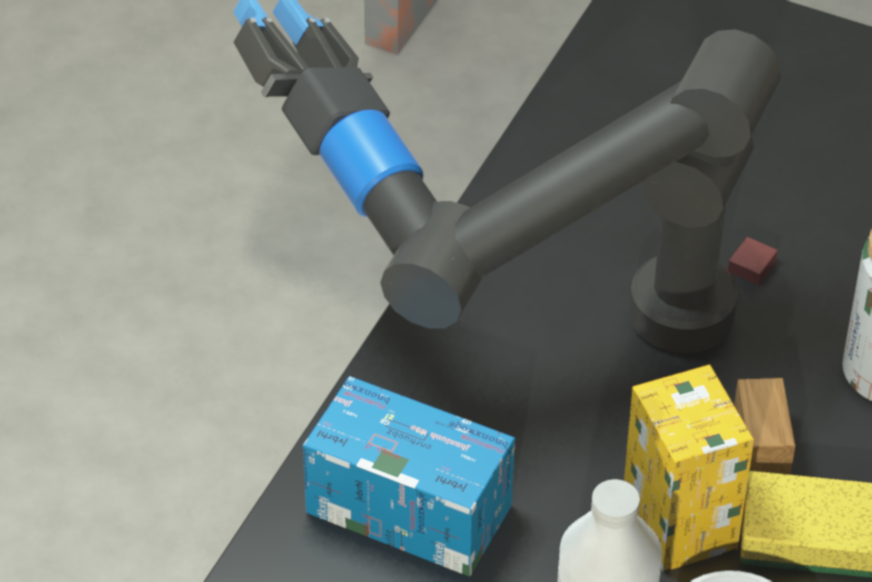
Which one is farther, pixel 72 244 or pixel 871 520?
pixel 72 244

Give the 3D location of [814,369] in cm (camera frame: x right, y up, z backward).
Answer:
(28.8, -6.0, -199.6)

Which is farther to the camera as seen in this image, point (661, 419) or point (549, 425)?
point (549, 425)

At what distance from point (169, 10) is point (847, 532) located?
1.649 meters

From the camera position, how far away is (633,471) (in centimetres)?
186.8

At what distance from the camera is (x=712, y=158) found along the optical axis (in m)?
1.870

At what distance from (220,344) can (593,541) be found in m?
1.269

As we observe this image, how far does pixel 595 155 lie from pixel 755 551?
302mm

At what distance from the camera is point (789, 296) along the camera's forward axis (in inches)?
80.58

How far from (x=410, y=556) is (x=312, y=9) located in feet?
4.993

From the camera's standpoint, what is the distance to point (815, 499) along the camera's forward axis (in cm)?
187.1

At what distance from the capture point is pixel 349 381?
1.881 m

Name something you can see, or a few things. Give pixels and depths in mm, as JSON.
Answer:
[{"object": "box", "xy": [688, 465], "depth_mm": 1781}]

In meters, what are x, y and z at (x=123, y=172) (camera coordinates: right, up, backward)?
(-0.369, 0.140, -3.088)

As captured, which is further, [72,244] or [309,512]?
[72,244]

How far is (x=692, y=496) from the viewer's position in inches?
71.24

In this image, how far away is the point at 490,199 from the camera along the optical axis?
184.4cm

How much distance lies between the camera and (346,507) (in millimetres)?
1871
